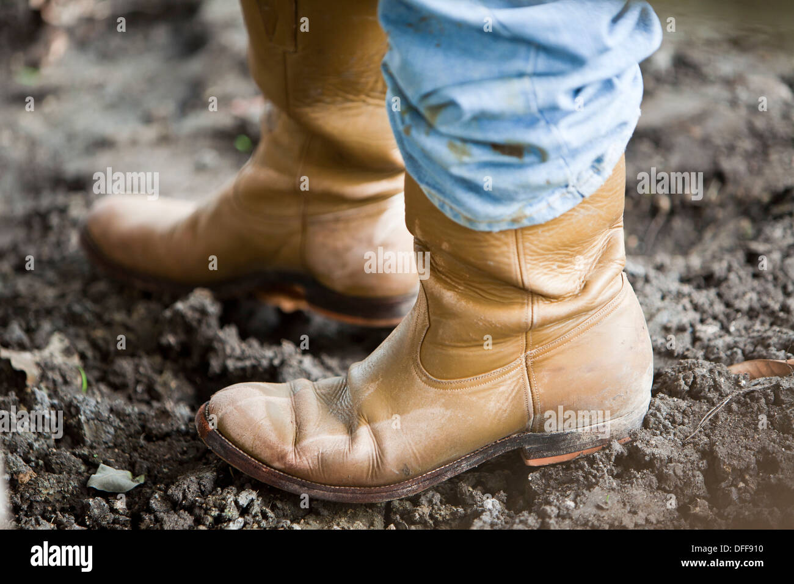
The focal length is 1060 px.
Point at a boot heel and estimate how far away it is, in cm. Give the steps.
Pixel: (579, 440)
Edge pixels: (521, 456), (644, 418)
Span in pixels = sqrt((644 - 521)^2 + (456 - 418)^2) = 129 px
Actual span: about 8.2 cm
Depth = focal length * actual span / span in pixels = 1060 * 8.2 / 129 = 67.4 cm
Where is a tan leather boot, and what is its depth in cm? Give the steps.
Pixel: (463, 364)
Edge pixels: (240, 469), (628, 284)
Span in pixels = sqrt((628 - 240)^2 + (469 - 284)^2) = 430 px
Actual span: about 26.8 cm
Depth = focal length * actual span / span in pixels = 1060 * 26.8 / 430 = 66.1 cm
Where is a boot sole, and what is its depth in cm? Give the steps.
Pixel: (376, 494)
Edge pixels: (211, 449), (640, 424)
Span in pixels = sqrt((640 - 211)^2 + (449 - 424)^2) = 430 px
Actual span: about 27.4 cm
Depth = focal length * actual span / span in pixels = 1060 * 27.4 / 430 = 67.5 cm
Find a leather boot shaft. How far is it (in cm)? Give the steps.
Pixel: (513, 278)
Edge pixels: (429, 314), (622, 234)
Span in pixels = sqrt((622 - 429)^2 + (314 - 234)^2) = 209 px
Actual span: about 12.3 cm
Depth = focal length * actual span / span in pixels = 1060 * 12.3 / 209 = 62.4 cm
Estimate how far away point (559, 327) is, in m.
0.645
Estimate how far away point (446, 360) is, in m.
0.654
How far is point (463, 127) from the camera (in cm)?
55.1
